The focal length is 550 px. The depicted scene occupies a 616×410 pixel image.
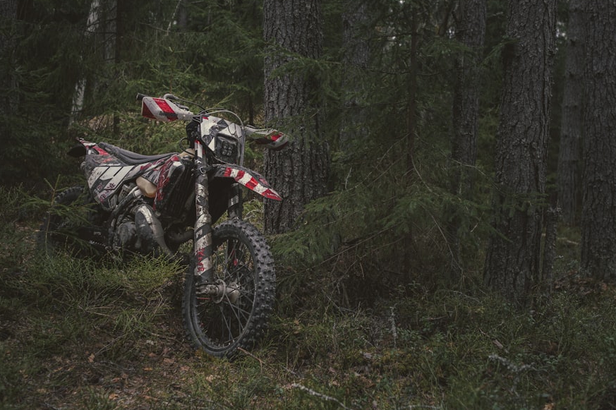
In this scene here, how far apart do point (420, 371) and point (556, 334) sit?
3.78 ft

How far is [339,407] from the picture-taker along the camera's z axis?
303 centimetres

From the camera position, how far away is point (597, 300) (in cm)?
599

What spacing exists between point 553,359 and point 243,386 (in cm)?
199

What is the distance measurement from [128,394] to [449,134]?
128 inches

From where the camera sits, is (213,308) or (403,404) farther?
(213,308)

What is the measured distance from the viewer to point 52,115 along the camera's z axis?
9943 millimetres

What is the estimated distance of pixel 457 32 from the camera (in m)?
5.68

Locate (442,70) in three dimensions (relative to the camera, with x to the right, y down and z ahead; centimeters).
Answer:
(115, -115, 468)

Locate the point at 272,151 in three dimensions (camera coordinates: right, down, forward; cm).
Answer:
(-36, -54, 555)

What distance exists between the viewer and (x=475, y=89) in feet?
16.7

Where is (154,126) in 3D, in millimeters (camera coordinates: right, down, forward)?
(-2548, -1299, 9174)

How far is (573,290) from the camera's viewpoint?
664 centimetres

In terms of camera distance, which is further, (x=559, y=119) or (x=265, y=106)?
(x=559, y=119)

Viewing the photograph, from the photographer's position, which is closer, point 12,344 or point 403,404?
point 403,404

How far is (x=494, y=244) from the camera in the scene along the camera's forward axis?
5.09m

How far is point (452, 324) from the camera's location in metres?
4.08

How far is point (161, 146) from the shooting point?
8.57 metres

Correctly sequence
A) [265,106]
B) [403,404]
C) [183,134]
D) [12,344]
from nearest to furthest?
[403,404]
[12,344]
[265,106]
[183,134]

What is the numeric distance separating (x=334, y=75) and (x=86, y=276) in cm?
282

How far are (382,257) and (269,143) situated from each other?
1400 mm

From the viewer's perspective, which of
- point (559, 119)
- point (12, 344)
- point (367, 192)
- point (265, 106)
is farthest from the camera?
point (559, 119)

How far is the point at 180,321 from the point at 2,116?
18.3 feet
